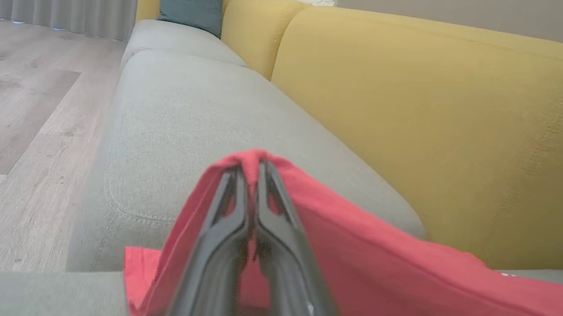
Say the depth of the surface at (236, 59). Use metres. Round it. Approximately 1.6 meters
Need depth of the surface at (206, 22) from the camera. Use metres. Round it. Approximately 2.4 meters
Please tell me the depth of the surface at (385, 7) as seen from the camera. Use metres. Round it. Approximately 1.4 meters
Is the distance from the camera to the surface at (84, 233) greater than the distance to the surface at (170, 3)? No
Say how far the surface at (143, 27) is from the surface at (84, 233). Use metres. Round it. Approximately 1.8 meters
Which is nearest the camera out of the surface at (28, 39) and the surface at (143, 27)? The surface at (143, 27)
